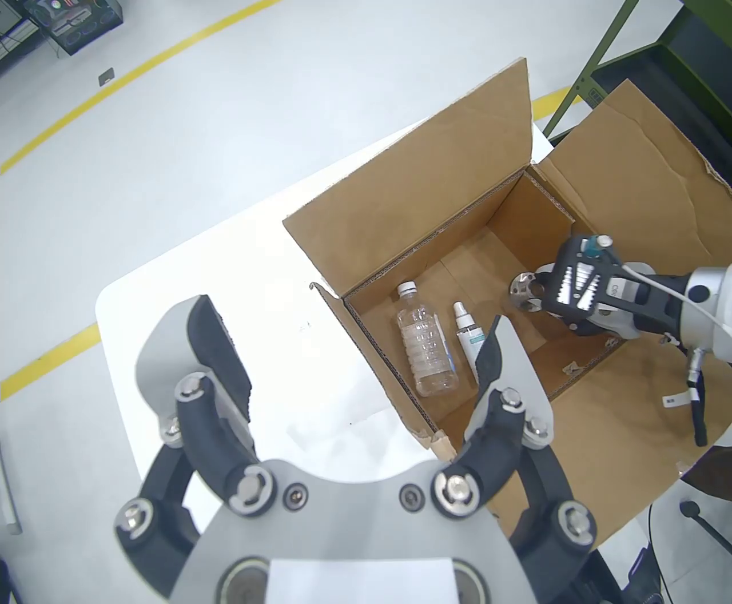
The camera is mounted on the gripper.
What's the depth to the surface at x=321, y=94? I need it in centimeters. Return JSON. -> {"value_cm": 135}
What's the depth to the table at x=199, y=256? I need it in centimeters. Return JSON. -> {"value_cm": 55}
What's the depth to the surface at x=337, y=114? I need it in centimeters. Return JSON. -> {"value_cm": 131}
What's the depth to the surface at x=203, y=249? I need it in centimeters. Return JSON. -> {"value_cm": 55}
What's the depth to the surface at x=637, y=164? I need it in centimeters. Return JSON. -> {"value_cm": 27}
